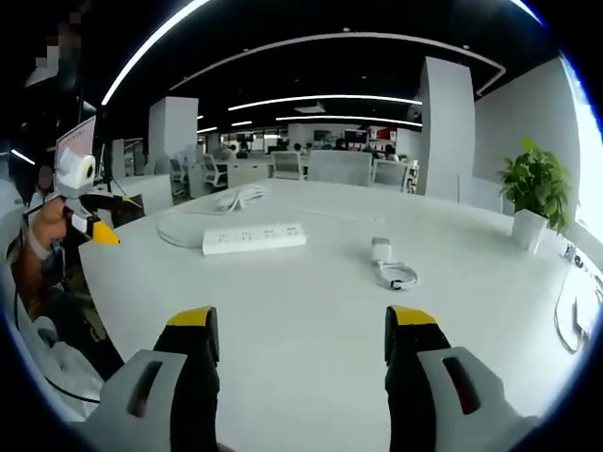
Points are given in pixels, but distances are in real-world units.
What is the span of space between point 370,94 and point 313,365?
5172mm

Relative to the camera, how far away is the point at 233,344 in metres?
0.18

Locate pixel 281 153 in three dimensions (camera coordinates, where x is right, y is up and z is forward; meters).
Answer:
(-0.286, 1.004, 2.647)

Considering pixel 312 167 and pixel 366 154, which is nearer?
pixel 366 154

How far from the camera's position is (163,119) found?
11.391 ft

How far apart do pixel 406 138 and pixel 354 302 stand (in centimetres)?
566.5

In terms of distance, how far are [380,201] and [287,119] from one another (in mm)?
4853

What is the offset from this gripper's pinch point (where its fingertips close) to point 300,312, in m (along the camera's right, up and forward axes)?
(-0.013, -0.051, 0.102)

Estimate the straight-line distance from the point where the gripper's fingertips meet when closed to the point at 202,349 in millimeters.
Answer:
83

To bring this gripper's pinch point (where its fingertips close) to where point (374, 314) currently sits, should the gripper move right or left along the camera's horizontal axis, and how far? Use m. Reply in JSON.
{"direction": "right", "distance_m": 0.080}

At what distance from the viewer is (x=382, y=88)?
3488 mm

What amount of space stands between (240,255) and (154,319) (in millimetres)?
200

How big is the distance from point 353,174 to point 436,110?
1.87 metres

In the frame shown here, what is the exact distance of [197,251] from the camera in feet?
1.18

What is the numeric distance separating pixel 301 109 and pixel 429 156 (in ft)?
11.94

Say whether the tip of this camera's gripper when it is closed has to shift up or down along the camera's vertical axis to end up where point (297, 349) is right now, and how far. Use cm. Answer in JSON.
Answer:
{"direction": "down", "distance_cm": 7.3}

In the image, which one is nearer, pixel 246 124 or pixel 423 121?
pixel 423 121

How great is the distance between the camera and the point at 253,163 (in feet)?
9.59

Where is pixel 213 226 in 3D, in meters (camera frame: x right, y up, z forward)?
(-0.231, -0.002, 0.486)

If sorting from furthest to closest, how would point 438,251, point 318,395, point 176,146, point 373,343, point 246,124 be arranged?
point 246,124 > point 176,146 > point 438,251 > point 373,343 > point 318,395

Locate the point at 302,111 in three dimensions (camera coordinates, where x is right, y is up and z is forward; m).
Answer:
(0.031, 2.971, 4.574)

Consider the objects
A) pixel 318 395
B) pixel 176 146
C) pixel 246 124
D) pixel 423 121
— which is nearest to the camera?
pixel 318 395

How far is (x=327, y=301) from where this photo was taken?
0.25 m

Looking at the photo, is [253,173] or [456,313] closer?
[456,313]

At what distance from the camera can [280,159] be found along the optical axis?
270.4cm

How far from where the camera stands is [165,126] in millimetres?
3503

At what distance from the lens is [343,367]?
0.15m
